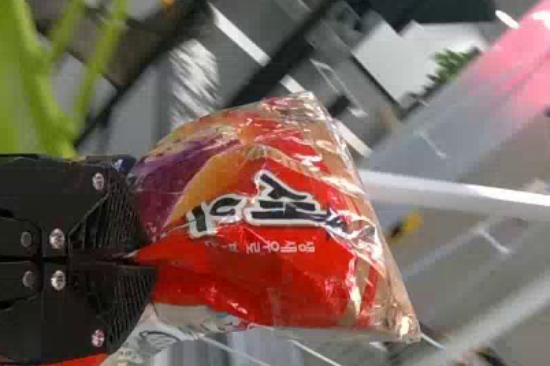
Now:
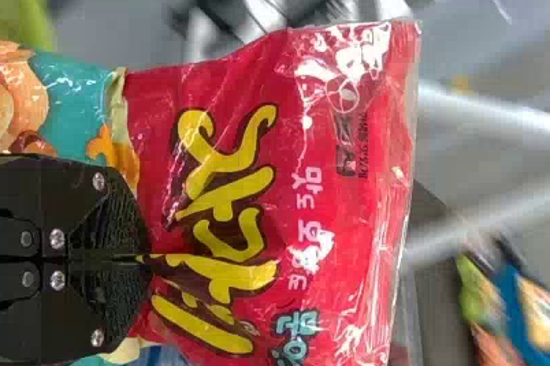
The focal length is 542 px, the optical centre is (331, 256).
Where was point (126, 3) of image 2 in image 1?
hidden
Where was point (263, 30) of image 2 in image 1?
hidden
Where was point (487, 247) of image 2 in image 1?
[481, 363]
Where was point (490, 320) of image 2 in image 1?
out of view
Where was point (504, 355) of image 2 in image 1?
out of view
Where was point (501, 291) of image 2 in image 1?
out of view
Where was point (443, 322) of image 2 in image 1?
out of view
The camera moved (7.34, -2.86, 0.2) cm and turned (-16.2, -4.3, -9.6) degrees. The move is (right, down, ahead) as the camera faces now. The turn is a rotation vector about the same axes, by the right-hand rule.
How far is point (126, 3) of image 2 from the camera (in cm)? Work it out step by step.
Same point in image 1: hidden, so can't triangulate
Estimated depth ≈ 188.2 cm
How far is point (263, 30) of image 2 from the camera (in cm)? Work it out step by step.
Same point in image 1: hidden, so can't triangulate
Estimated depth ≈ 252.4 cm
